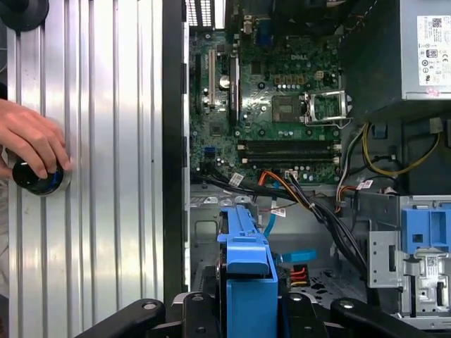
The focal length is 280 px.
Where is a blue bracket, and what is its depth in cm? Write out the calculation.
Position in the image: (251, 291)
Edge pixels: (229, 274), (275, 269)
Apparent size = sqrt((275 - 229)^2 + (274 - 269)^2) = 46 px
True size: about 2.0 cm
Distance = focal length * true size / apparent size = 280 * 2.0 / 46 = 12.2 cm
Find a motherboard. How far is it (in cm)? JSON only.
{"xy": [256, 84], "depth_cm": 44.4}
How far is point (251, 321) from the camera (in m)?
0.111
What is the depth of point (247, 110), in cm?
44.3
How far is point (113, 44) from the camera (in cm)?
45.7
